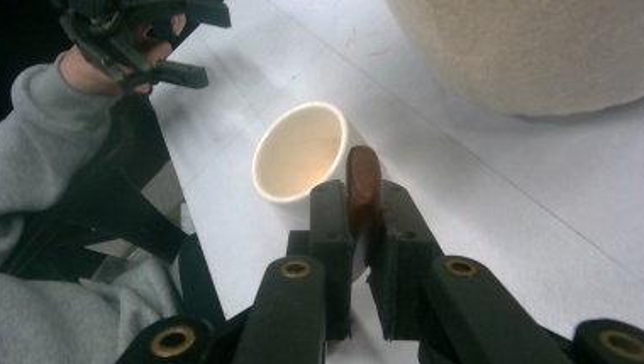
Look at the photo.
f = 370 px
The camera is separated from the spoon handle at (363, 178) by 0.091 meters.
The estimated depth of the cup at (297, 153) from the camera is 0.236 meters.
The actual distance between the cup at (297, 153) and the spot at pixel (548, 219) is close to 0.144 meters.
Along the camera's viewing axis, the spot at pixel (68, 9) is 0.302 meters out.
